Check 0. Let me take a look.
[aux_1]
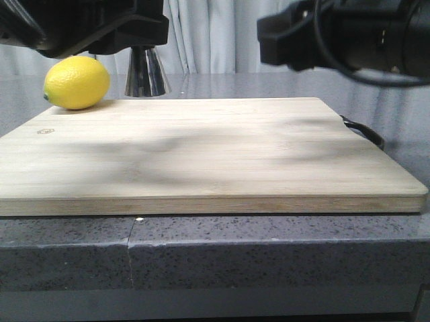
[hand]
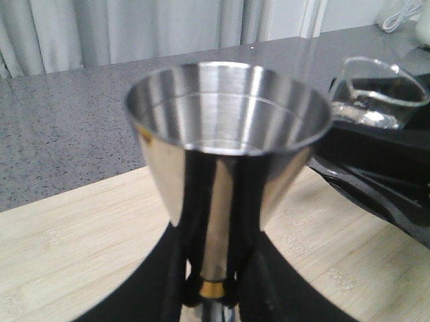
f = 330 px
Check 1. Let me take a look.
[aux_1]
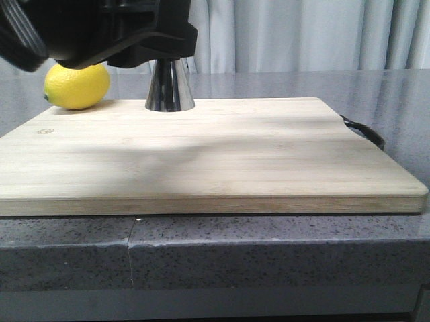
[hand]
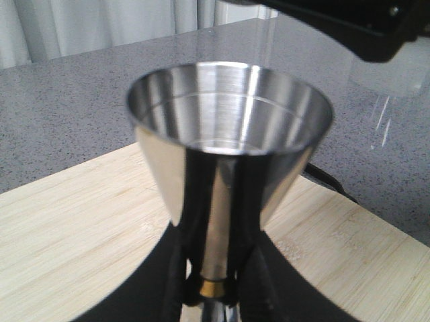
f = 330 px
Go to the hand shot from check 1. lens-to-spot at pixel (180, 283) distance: 7.6 cm
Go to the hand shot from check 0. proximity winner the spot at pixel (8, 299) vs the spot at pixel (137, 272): the spot at pixel (137, 272)
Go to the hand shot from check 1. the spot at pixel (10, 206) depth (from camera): 26.2 cm
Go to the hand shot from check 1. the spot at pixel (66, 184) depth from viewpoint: 28.6 cm
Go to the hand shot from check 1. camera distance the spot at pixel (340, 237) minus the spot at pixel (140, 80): 16.3 cm
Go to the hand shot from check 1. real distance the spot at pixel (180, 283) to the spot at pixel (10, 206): 24.1 cm
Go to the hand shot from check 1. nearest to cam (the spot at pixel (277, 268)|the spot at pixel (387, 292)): the spot at pixel (277, 268)
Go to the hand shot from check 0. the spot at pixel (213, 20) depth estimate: 66.7 cm
